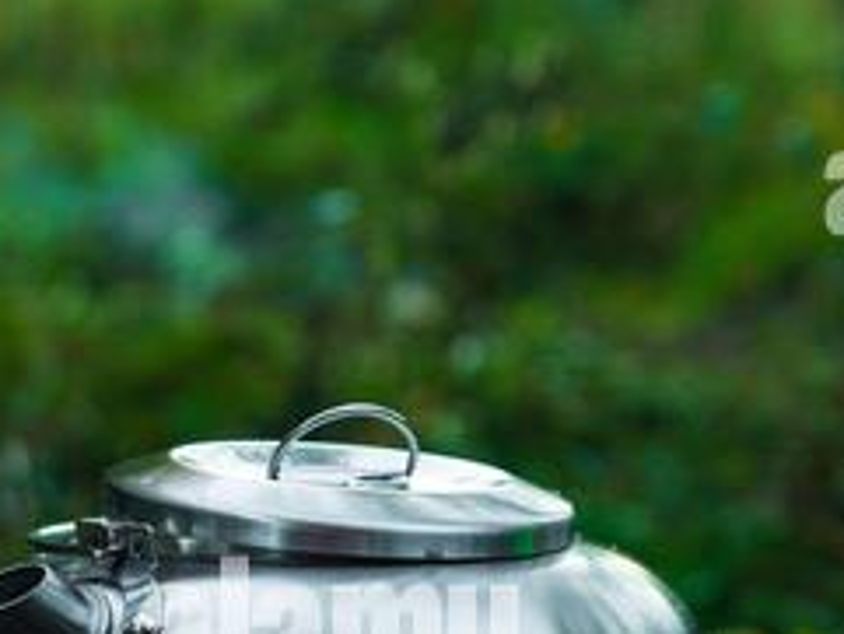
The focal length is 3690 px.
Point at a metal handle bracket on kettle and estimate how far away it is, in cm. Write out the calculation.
Position in the image: (351, 415)
Opposite edges: (281, 439), (418, 443)
Span in the image = √((418 − 281)² + (443 − 439)²) = 137 px
Actual span ≈ 2.9 cm
Depth = focal length × actual span / span in the image = 3690 × 2.9 / 137 = 78.1 cm
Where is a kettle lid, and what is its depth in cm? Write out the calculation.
Position in the image: (341, 499)
Opposite edges: (106, 481), (572, 513)
Span in the image = √((572 − 106)² + (513 − 481)²) = 467 px
Actual span ≈ 9.9 cm
Depth = focal length × actual span / span in the image = 3690 × 9.9 / 467 = 78.2 cm
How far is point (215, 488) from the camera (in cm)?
78.1
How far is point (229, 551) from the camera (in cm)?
77.1
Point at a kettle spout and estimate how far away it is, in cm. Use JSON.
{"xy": [36, 618], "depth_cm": 76.9}
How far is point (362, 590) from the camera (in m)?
0.76
